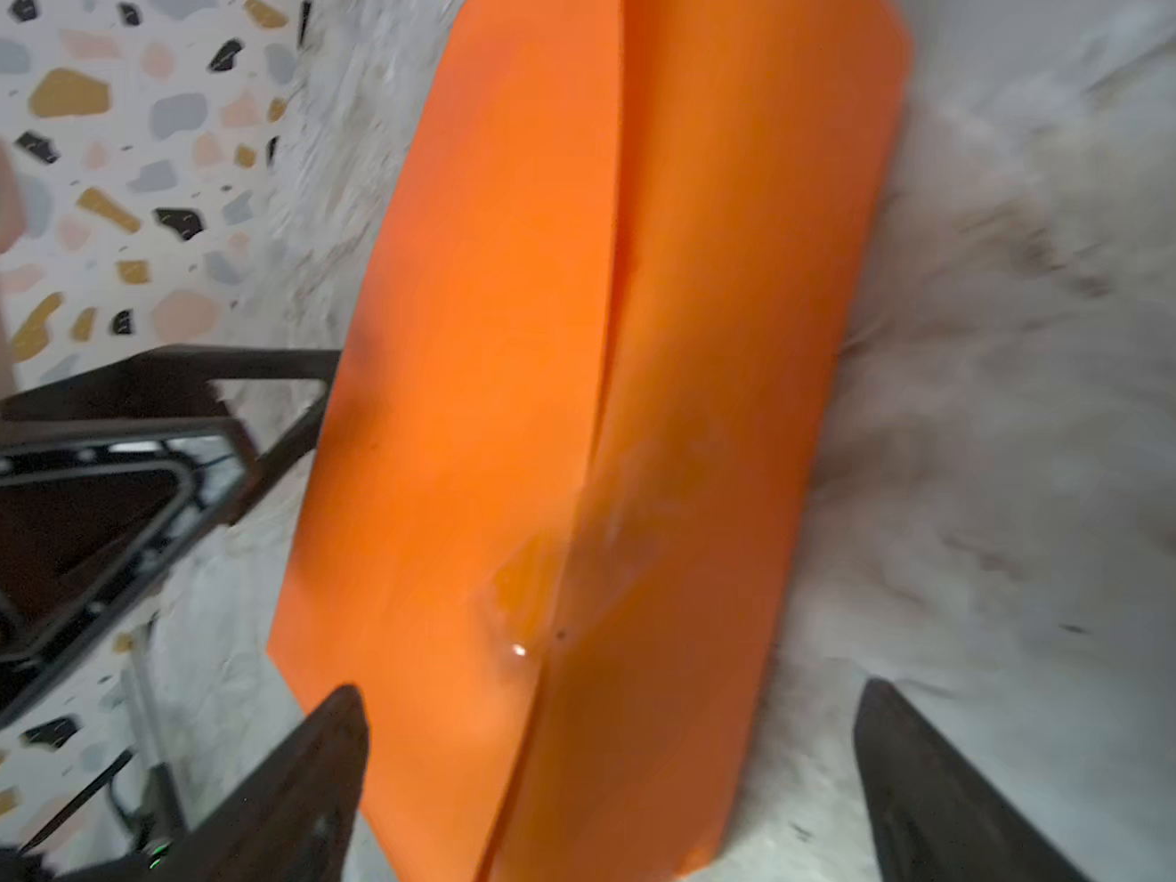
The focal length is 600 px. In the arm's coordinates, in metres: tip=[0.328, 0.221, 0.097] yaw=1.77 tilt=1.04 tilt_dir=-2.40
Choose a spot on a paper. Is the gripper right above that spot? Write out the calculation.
Paper: at (604, 304)
Going straight down, the gripper lands at: (819, 682)
Offset right in the picture ≈ 0.005 m (measured in the arm's xy plane; from this camera angle, the point appears left of the landing spot)
Offset up in the picture ≈ 0.063 m
Picture right, in the arm's axes = (cos(yaw), sin(yaw)) = (cos(1.77), sin(1.77)) = (-0.198, 0.980)
Picture up, in the arm's axes = (-sin(yaw), cos(yaw)) = (-0.980, -0.198)
Move = offset right × picture right + offset up × picture up = 0.005 × (-0.198, 0.980) + 0.063 × (-0.980, -0.198) = (-0.063, -0.008) m
New position = tip + move = (0.328, 0.221) + (-0.063, -0.008) = (0.265, 0.213) m
Length of the move = √((-0.063)² + (-0.008)²) = 0.064 m
Lined up (within 0.02 m)? 0.064 ≥ 0.02, so no
